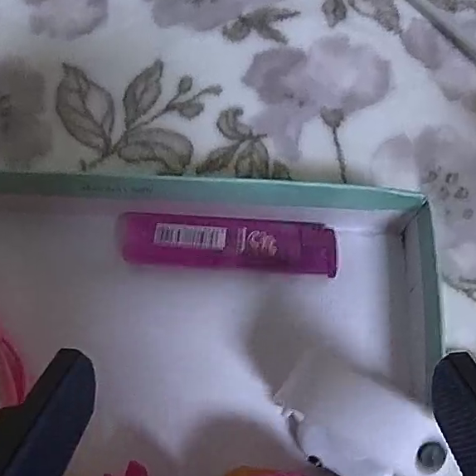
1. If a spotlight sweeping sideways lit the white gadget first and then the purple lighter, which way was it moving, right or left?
left
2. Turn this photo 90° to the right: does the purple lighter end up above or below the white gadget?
above
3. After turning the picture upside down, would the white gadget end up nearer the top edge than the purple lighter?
yes
